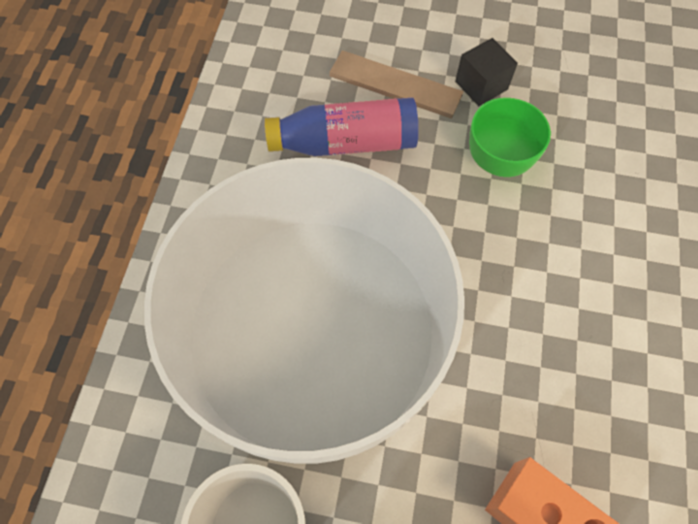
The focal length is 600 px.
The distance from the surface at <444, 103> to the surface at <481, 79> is 4.1 centimetres.
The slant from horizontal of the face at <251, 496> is 0 deg.
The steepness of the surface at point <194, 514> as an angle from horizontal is 85 deg.
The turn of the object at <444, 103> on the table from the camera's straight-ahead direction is 67 deg.
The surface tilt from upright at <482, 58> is 90 deg.
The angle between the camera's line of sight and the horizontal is 66 deg.
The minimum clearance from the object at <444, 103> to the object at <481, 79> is 0.5 centimetres.
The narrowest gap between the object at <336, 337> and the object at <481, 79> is 17.1 centimetres.
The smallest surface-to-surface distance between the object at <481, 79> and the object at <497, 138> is 1.6 centimetres.
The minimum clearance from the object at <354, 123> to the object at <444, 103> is 1.9 centimetres.
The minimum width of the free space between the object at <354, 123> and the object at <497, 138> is 4.9 centimetres.
